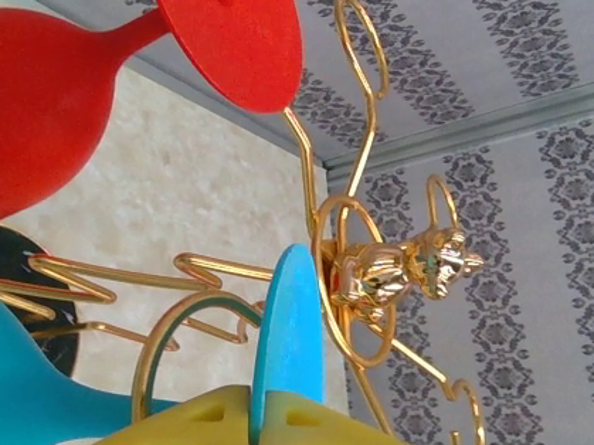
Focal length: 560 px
Prompt: Find the depth of the surface at (523,9). Give it in cm. Use a full sentence.
Response: From where the picture was taken, the surface at (523,9) is about 60.2 centimeters away.

Prompt: Determine the additional camera distance of the surface at (214,196) over the surface at (29,311). Give it in cm. Use a full sentence.
Response: Seen from the camera, the surface at (214,196) lies further off than the surface at (29,311) by about 25.3 centimeters.

Prompt: Next, the distance between the surface at (301,214) and the surface at (386,268). Give it in cm. Use a full sentence.
Response: The surface at (386,268) lies at a distance from the surface at (301,214) of about 60.5 centimeters.

Prompt: Estimate the distance between the camera and the surface at (301,214). Give it in cm. Use a full sentence.
Response: The surface at (301,214) lies at roughly 80.9 centimeters from the camera.

